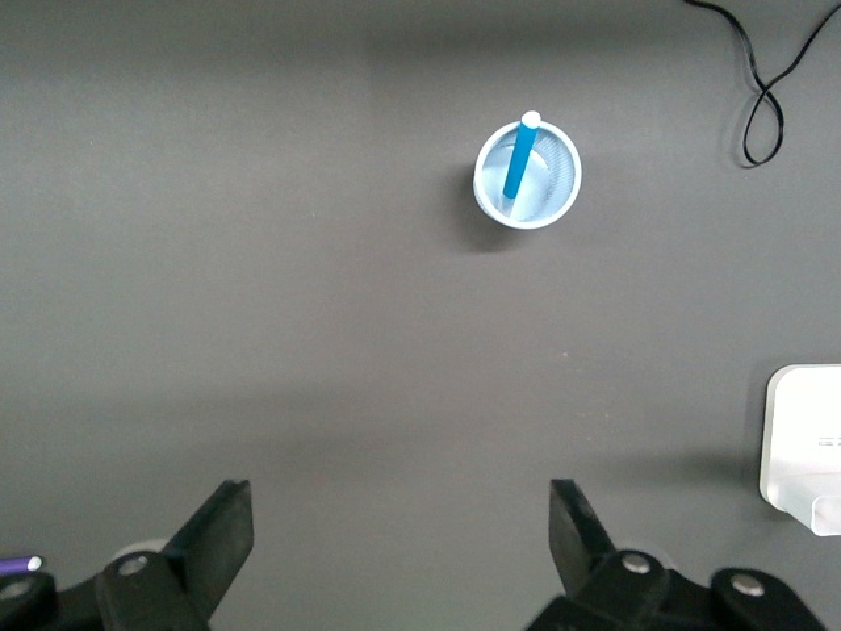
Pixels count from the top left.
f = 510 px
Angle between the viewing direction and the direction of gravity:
9°
